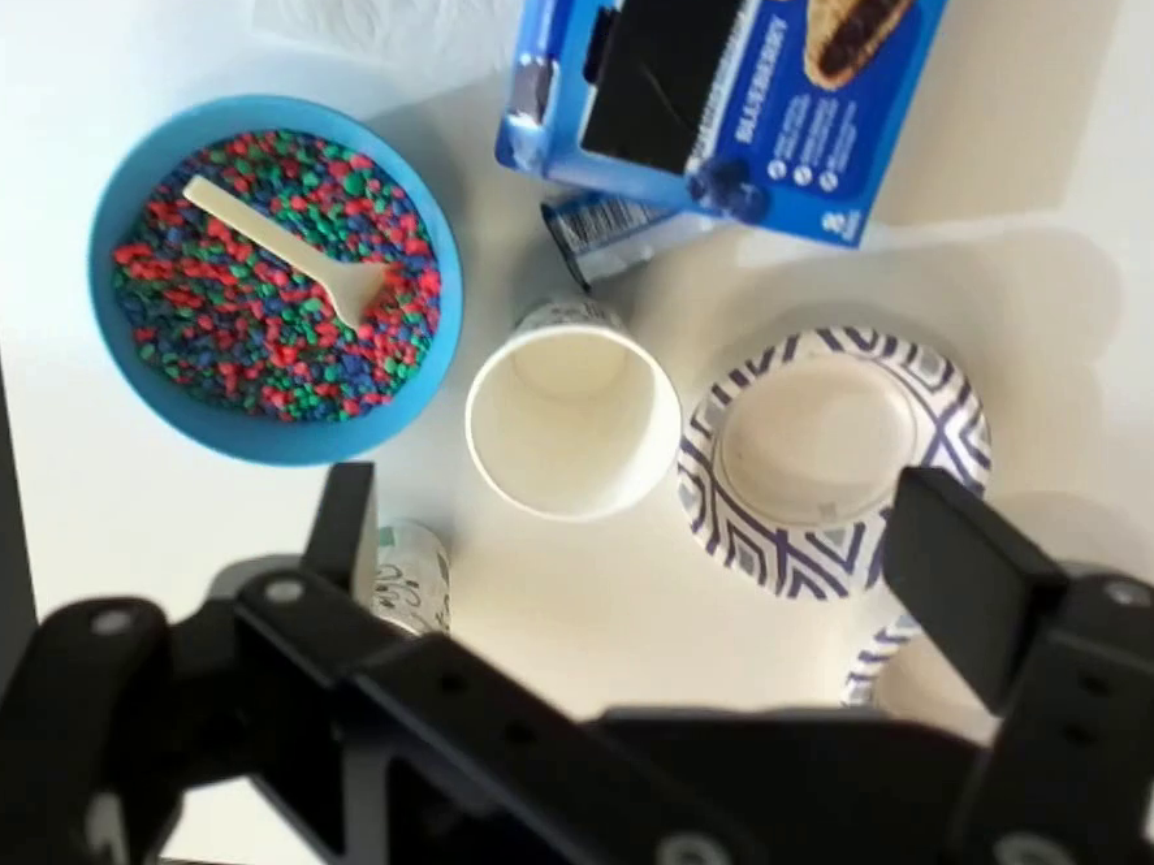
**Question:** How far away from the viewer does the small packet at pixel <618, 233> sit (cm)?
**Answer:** roughly 46.9 cm

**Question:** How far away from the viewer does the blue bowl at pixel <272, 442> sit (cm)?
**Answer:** roughly 47.3 cm

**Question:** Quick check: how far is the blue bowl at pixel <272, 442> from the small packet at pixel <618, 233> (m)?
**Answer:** roughly 0.200 m

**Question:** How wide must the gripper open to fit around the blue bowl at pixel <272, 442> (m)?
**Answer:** roughly 0.175 m

